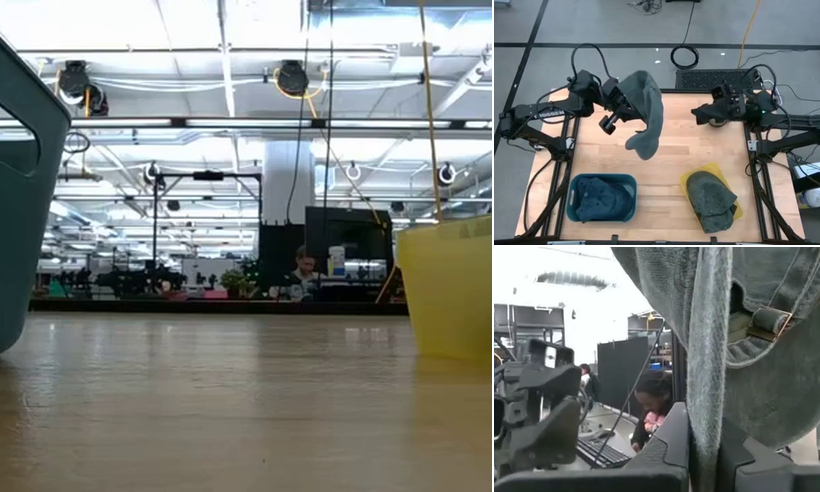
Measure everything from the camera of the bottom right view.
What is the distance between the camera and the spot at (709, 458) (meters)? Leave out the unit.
0.077
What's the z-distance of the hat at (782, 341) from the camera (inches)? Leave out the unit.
6.2
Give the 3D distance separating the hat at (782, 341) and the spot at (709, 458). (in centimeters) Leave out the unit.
11.2
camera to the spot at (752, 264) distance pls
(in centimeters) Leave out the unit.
15.5
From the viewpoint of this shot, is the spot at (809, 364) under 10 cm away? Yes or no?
no
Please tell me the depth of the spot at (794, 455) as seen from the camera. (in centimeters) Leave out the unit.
304.0
